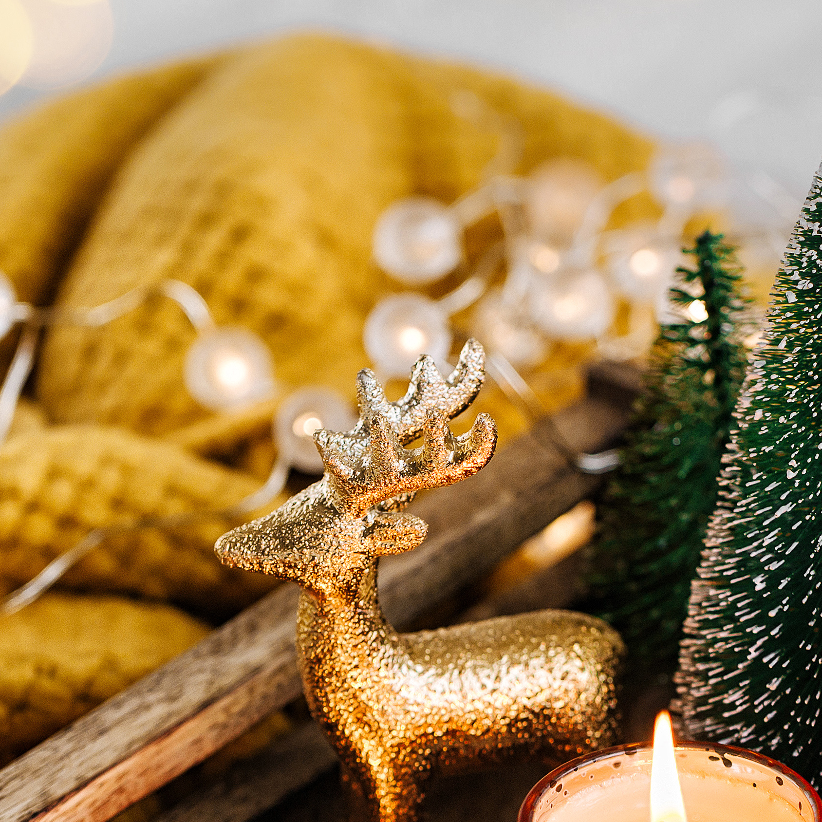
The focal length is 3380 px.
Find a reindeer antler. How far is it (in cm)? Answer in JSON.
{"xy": [409, 426], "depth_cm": 66.8}
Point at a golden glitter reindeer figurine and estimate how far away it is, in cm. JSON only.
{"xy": [418, 672], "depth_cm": 70.1}
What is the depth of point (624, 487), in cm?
79.8
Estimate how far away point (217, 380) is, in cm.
89.0
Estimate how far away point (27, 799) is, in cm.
69.5
